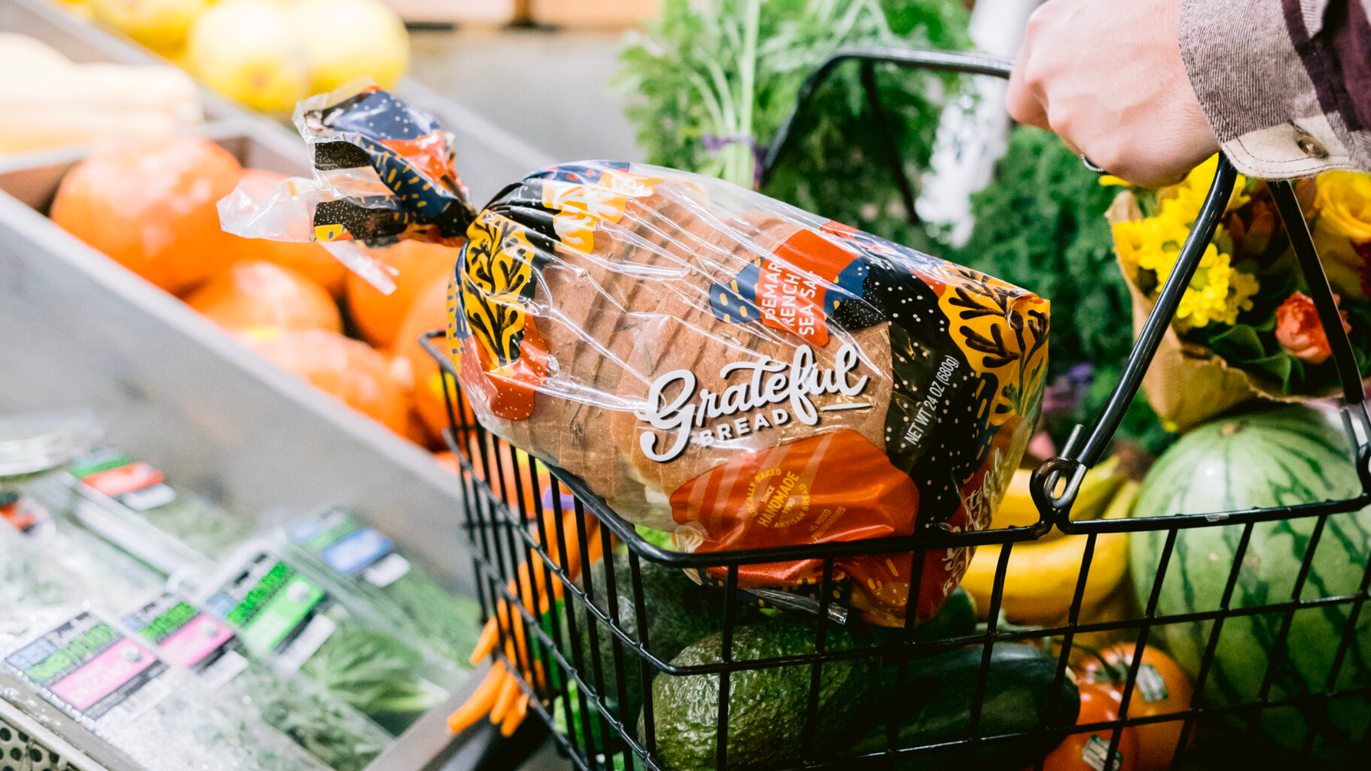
Looking at this photo, what's the depth of the orange fruit at (154,207)? Answer in centimeters. Digits only.
81.2
Find the distance between the spot at (820,511) and the camera. Answer in centimeters. Digits only.
36.6
Which has the larger depth value, the spot at (1196,434) or the loaf of bread at (701,347)?
spot at (1196,434)
Estimate the real-world distance between the spot at (820,511) and the spot at (1196,434). Answer in centimeters. Digits only.
31.9
How far away from the viewer does the packaged salad greens at (255,683) sit? Answer in centimeters. Digits only.
56.6
